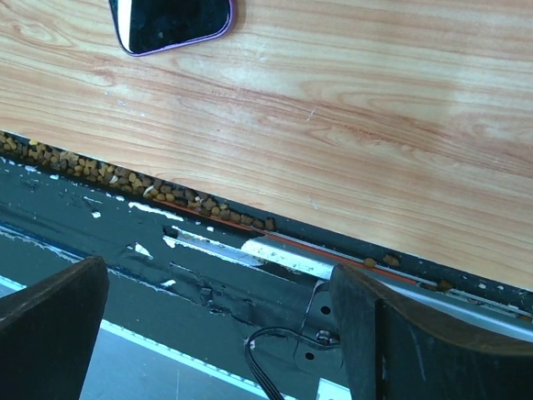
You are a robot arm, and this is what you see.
Question: The phone closer than 0.09 metres to the fingertips?
Answer: no

